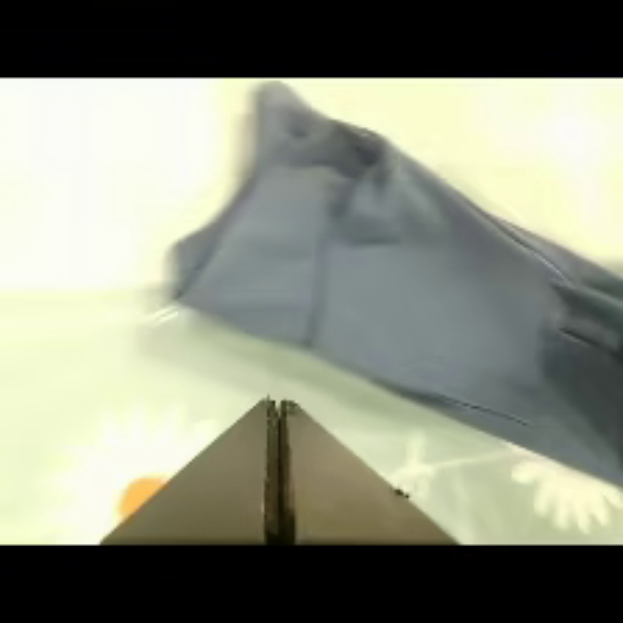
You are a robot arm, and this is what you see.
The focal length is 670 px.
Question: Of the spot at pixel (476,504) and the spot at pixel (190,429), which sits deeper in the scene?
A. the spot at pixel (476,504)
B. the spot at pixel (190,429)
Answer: A.

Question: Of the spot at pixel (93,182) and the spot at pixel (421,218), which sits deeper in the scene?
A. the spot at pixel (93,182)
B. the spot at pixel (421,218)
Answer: B.

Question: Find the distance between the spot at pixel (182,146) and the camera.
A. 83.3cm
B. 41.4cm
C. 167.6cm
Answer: B.

